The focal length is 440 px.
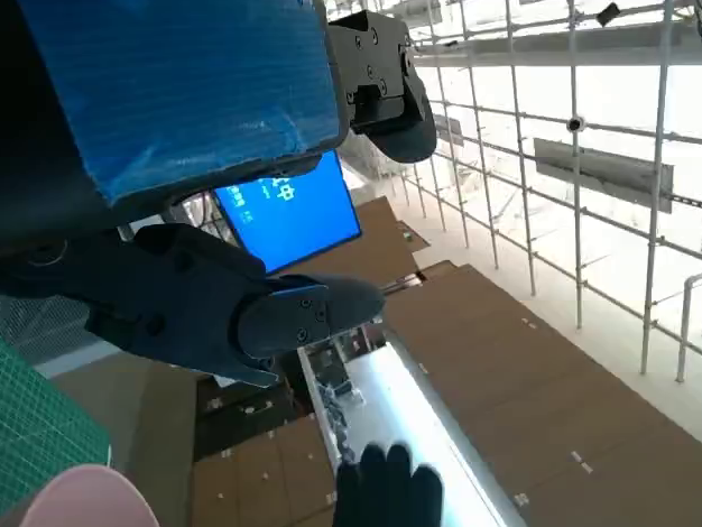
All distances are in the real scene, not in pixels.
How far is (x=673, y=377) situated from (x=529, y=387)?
828mm

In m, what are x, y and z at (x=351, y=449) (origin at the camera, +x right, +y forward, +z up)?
(0.004, 2.565, -1.090)

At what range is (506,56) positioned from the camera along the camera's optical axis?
3264 mm

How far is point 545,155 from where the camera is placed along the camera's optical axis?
3.25 m

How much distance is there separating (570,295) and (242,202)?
9.577ft

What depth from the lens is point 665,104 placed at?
2260 millimetres

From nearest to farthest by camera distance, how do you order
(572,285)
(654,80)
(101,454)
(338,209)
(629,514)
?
1. (101,454)
2. (338,209)
3. (629,514)
4. (654,80)
5. (572,285)

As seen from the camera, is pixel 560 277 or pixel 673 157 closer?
pixel 673 157

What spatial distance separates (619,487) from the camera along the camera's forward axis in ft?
5.83

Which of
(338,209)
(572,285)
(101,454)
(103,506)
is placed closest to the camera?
(103,506)

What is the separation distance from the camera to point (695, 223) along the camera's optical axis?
2.37 metres

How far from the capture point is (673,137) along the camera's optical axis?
2.29 meters

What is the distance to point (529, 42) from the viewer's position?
9.859 ft

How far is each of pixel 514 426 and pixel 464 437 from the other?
0.25 meters

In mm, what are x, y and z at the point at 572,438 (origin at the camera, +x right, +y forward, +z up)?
(1034, 2031, -820)

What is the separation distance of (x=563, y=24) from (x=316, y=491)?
119.94 inches

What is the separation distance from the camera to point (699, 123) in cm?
217.2

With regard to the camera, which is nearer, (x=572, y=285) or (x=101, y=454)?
(x=101, y=454)

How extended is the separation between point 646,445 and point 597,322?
1181 mm

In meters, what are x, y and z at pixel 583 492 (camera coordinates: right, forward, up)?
(0.965, 1.799, -0.951)

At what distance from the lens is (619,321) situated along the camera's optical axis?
2.90 meters

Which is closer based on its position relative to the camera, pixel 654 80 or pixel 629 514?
pixel 629 514

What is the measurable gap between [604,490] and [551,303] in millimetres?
1666
